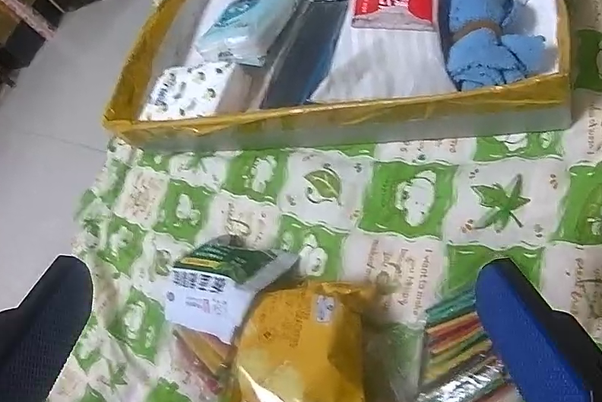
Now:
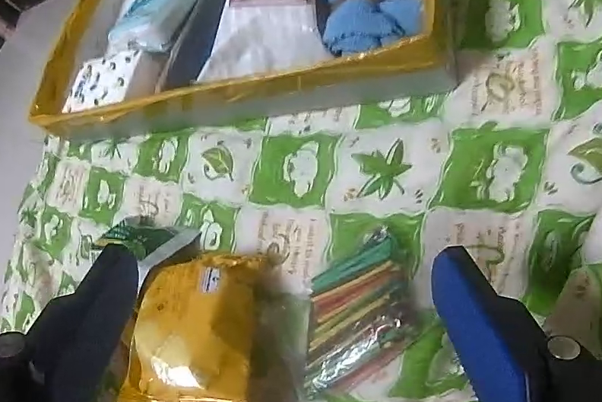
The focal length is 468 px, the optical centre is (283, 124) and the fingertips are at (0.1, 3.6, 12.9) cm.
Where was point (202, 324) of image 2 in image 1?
[318, 354]
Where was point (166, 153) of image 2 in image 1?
[261, 172]
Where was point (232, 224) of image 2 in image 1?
[339, 251]
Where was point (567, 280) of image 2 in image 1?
out of view
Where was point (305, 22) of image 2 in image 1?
[431, 50]
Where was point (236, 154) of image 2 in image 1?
[345, 179]
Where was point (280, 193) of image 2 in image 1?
[391, 221]
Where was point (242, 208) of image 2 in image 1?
[350, 234]
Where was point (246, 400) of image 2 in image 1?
out of view
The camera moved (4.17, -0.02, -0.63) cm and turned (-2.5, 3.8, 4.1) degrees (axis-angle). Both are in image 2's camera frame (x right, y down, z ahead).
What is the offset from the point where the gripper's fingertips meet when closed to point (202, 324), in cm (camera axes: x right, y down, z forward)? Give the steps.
In image 1: (318, 354)
Lens distortion: too large to triangulate
Estimated depth ≈ 17.7 cm
Right of the camera ≈ -3.3 cm
Down from the camera ≈ 8.2 cm
Offset = (right, down, depth) - fingertips = (-3.3, 8.2, 17.7) - (0.1, 3.6, 12.9) = (-3.4, 4.6, 4.8) cm
Between the fingers? no
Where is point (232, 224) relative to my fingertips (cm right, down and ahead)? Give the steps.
In image 1: (339, 251)
Lens distortion: small
With the camera's turn undone = (339, 251) rotated by (2.5, -3.8, -4.1) degrees = (315, 225)
Parallax in x = 315 - 232 = 83 px
Pixels from centre = 315 - 283 = 32 px
Depth = (focal length × move right - pixels from centre × move ahead) / parallax = (468 × 4.17 - 32 × (-0.63)) / 83 = (1951.56 - (-20.16)) / 83 = 1971.72 / 83 = 23.8 cm
Right of the camera = (x - centre x) × depth / focal length = (232 - 283) × 23.8 / 468 = -2.6 cm
Down from the camera = (y - centre y) × depth / focal length = (224 - 124) × 23.8 / 468 = 5.1 cm
Offset = (right, down, depth) - fingertips = (-2.6, 5.1, 23.8) - (0.1, 3.6, 12.9) = (-2.7, 1.5, 10.9) cm
Between the fingers? no
